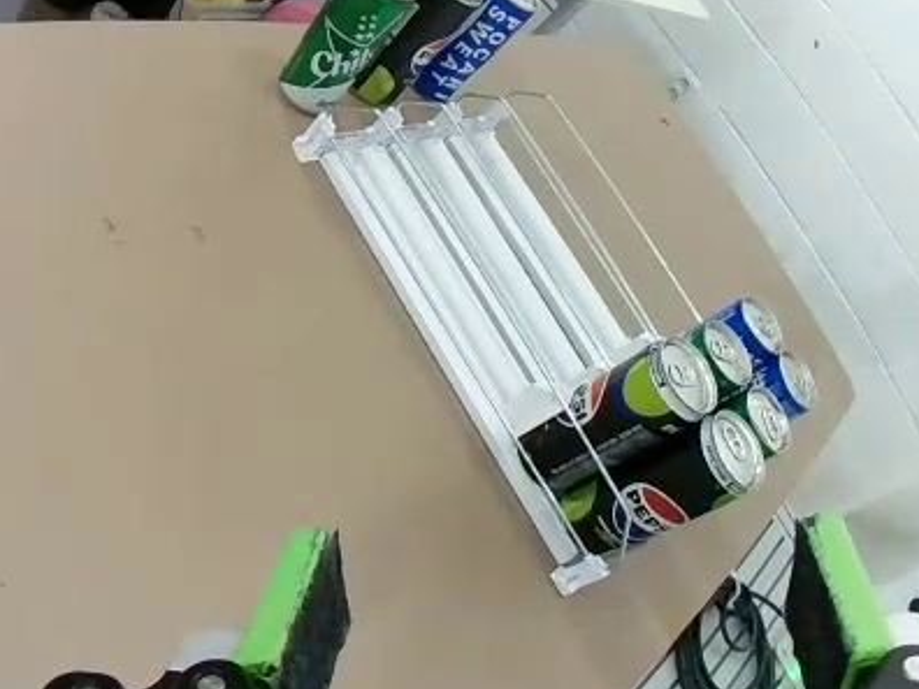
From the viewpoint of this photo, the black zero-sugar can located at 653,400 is 48.7 centimetres away.
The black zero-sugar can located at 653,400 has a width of 5.6 centimetres.
